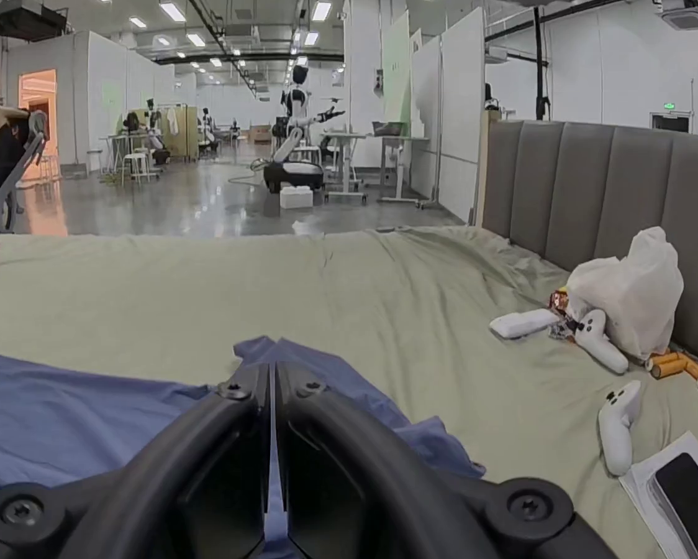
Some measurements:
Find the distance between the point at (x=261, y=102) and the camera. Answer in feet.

20.5 feet

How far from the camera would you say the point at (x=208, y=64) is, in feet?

19.2 feet

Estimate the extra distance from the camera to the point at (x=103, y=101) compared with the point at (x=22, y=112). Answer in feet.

12.1 feet

